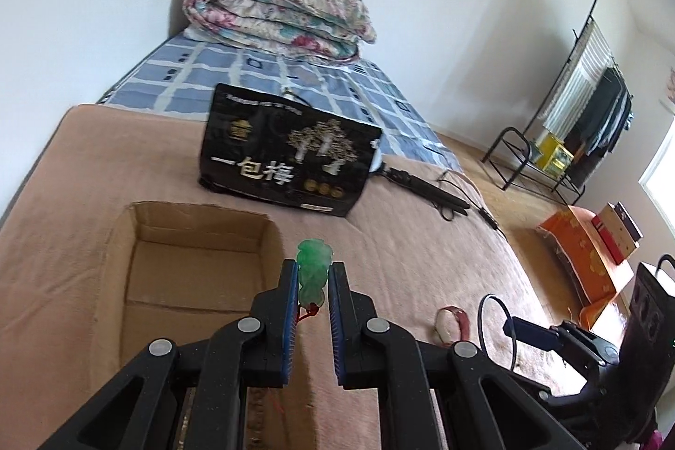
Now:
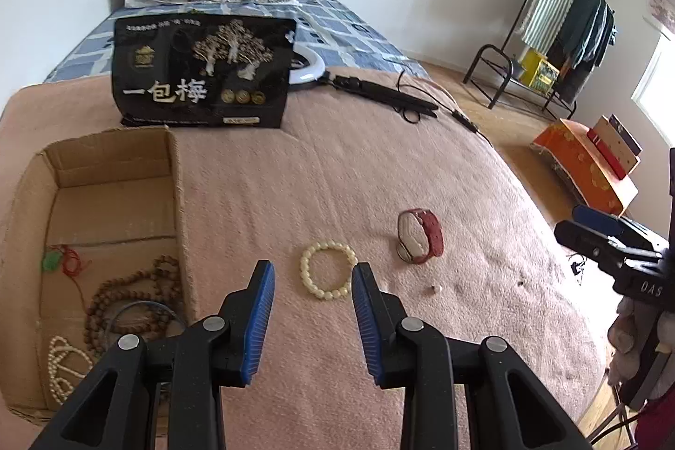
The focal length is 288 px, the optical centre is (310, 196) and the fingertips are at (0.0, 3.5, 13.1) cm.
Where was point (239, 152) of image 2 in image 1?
[313, 239]
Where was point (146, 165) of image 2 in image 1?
[236, 241]
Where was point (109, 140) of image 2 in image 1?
[206, 213]
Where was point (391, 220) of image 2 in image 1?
[429, 312]
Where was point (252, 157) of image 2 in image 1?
[324, 245]
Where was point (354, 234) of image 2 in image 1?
[402, 322]
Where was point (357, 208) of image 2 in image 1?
[406, 300]
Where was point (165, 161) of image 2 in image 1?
[255, 240]
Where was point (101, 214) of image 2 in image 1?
[189, 280]
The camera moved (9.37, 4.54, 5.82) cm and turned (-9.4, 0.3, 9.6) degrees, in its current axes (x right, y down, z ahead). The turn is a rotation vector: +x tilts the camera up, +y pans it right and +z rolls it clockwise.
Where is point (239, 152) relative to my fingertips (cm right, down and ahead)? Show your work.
In image 1: (313, 239)
Lens distortion: small
Without the rotation = (313, 239) rotated by (9.4, -0.3, -9.6) degrees = (315, 191)
Shift in x = 315 - 239 = 76 px
Pixels from centre = 315 - 310 = 5 px
Depth = (focal length * move right - pixels from centre * move ahead) / shift = (288 * 9.37 - 5 * 5.82) / 76 = (2698.56 - 29.1) / 76 = 2669.46 / 76 = 35.1 cm
Right of the camera ≈ -9.0 cm
Down from the camera ≈ -5.5 cm
From the fingertips = (right, down, depth) - fingertips = (-9.0, -5.5, 35.1) - (0.0, 3.5, 13.1) = (-9.0, -9.0, 22.0) cm
Between the fingers? no
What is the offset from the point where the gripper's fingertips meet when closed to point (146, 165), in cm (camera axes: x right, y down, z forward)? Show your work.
In image 1: (236, 241)
Lens distortion: too large to triangulate
Estimated depth ≈ 27.3 cm
Right of the camera ≈ -17.6 cm
Down from the camera ≈ -3.3 cm
From the fingertips = (right, down, depth) - fingertips = (-17.6, -3.3, 27.3) - (0.0, 3.5, 13.1) = (-17.6, -6.8, 14.2) cm
Between the fingers? no
